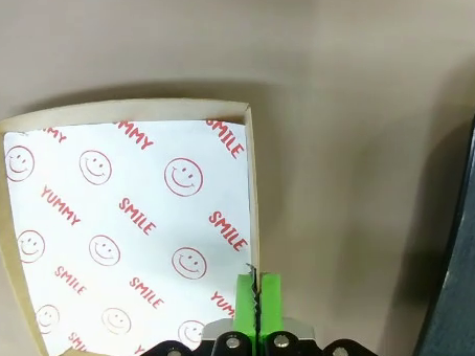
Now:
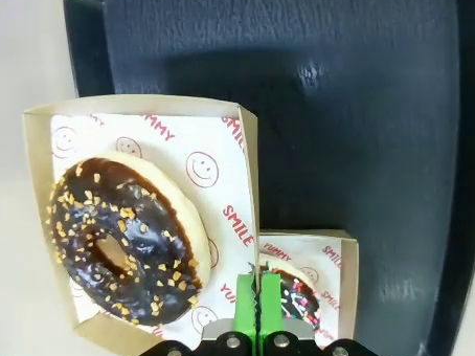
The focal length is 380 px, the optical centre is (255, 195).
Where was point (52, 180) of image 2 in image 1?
moved
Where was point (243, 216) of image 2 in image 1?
moved
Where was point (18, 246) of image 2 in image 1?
out of view
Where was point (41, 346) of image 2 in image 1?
out of view
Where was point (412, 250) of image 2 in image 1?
out of view
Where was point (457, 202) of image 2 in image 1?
out of view
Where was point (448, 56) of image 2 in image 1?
out of view
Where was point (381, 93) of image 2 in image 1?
out of view
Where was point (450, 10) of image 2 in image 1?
out of view
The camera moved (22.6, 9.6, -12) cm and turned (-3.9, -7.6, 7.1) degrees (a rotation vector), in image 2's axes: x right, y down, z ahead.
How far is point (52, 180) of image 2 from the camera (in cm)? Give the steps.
Match in image 1: it moved, so can't triangulate
Depth ≈ 17.6 cm
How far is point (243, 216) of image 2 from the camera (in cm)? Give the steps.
Match in image 1: it moved, so can't triangulate
Depth ≈ 15.5 cm
